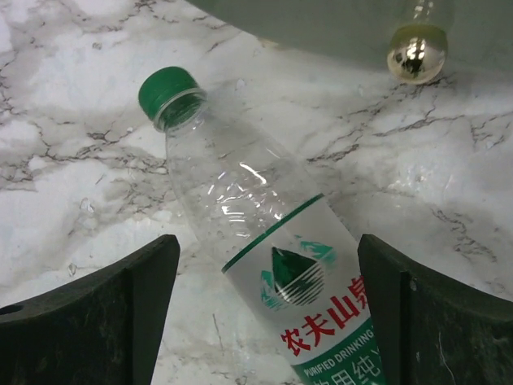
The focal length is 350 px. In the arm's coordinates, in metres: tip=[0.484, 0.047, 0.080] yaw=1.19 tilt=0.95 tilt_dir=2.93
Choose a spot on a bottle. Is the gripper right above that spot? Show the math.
Bottle: at (290, 260)
Spot straight below the gripper: (292, 233)
Offset right in the picture ≈ 0.008 m
Offset up in the picture ≈ -0.010 m
Picture right, in the arm's axes = (cos(yaw), sin(yaw)) = (cos(1.19), sin(1.19)) = (0.372, 0.928)
Picture up, in the arm's axes = (-sin(yaw), cos(yaw)) = (-0.928, 0.372)
Move = offset right * picture right + offset up * picture up = 0.008 * (0.372, 0.928) + (-0.010) * (-0.928, 0.372) = (0.012, 0.004) m
Goal = tip + move = (0.484, 0.047) + (0.012, 0.004) = (0.496, 0.051) m
Length of the move = sqrt(0.012^2 + 0.004^2) = 0.013 m
Lined up (within 0.02 m)? 0.013 < 0.02, so yes
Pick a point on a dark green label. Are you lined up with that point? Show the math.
Dark green label: at (345, 369)
Spot straight below the gripper: (292, 233)
Offset right in the picture ≈ 0.031 m
Offset up in the picture ≈ -0.054 m
Picture right, in the arm's axes = (cos(yaw), sin(yaw)) = (cos(1.19), sin(1.19)) = (0.372, 0.928)
Picture up, in the arm's axes = (-sin(yaw), cos(yaw)) = (-0.928, 0.372)
Move = offset right * picture right + offset up * picture up = 0.031 * (0.372, 0.928) + (-0.054) * (-0.928, 0.372) = (0.062, 0.009) m
Goal = tip + move = (0.484, 0.047) + (0.062, 0.009) = (0.546, 0.056) m
Length of the move = sqrt(0.062^2 + 0.009^2) = 0.063 m
Lined up (within 0.02 m)? 0.063 >= 0.02, so no
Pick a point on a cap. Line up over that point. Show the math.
Cap: at (171, 80)
Spot straight below the gripper: (292, 233)
Offset right in the picture ≈ -0.062 m
Offset up in the picture ≈ 0.085 m
Picture right, in the arm's axes = (cos(yaw), sin(yaw)) = (cos(1.19), sin(1.19)) = (0.372, 0.928)
Picture up, in the arm's axes = (-sin(yaw), cos(yaw)) = (-0.928, 0.372)
Move = offset right * picture right + offset up * picture up = -0.062 * (0.372, 0.928) + 0.085 * (-0.928, 0.372) = (-0.102, -0.026) m
Goal = tip + move = (0.484, 0.047) + (-0.102, -0.026) = (0.382, 0.021) m
Length of the move = sqrt((-0.102)^2 + (-0.026)^2) = 0.105 m
Lined up before the move (within 0.02 m)? 0.105 >= 0.02, so no
